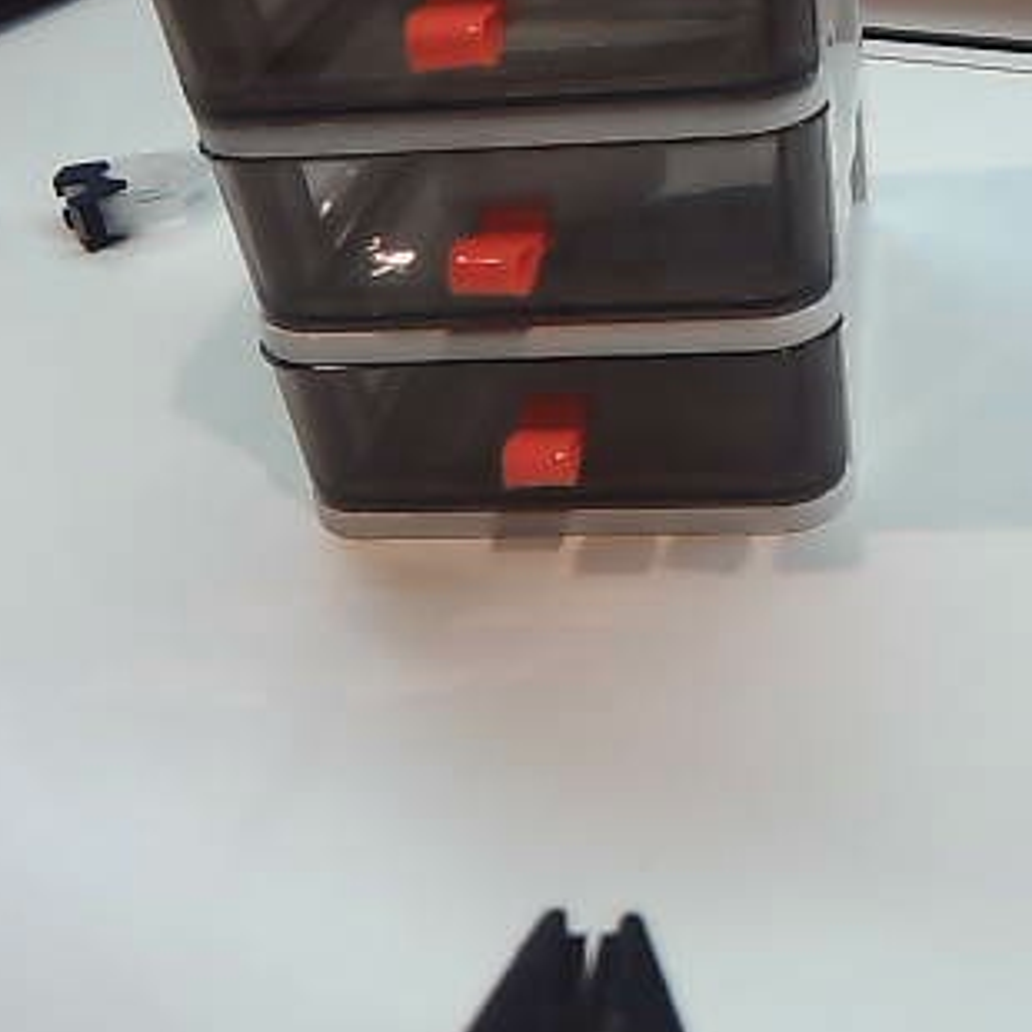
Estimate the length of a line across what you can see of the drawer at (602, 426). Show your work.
True size ≈ 12.4 cm
Opposite edges: (302, 443), (844, 414)
Size in the image = √((844 − 302)² + (443 − 414)²) = 543 px
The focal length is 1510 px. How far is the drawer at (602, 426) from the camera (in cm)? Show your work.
Depth = focal length × true size ÷ size in the image = 1510 × 12.4 ÷ 543 = 34.5 cm
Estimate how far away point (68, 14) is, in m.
0.729
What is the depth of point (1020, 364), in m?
0.399
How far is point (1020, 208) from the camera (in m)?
0.475
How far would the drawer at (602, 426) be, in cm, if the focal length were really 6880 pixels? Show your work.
Depth = focal length × true size ÷ size in the image = 6880 × 12.4 ÷ 543 = 157.1 cm
